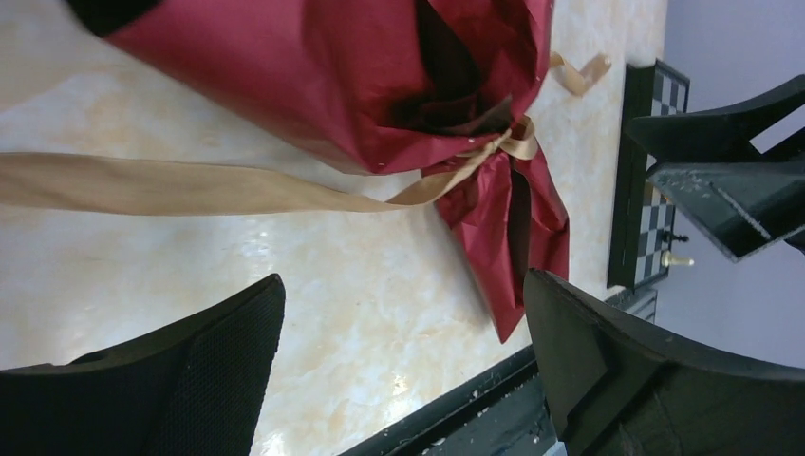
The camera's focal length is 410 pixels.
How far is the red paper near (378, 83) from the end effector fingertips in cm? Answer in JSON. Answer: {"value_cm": 9.0}
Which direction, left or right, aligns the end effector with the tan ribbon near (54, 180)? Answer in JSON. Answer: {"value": "left"}
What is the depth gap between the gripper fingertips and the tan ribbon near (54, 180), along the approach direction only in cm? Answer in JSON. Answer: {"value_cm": 4.1}
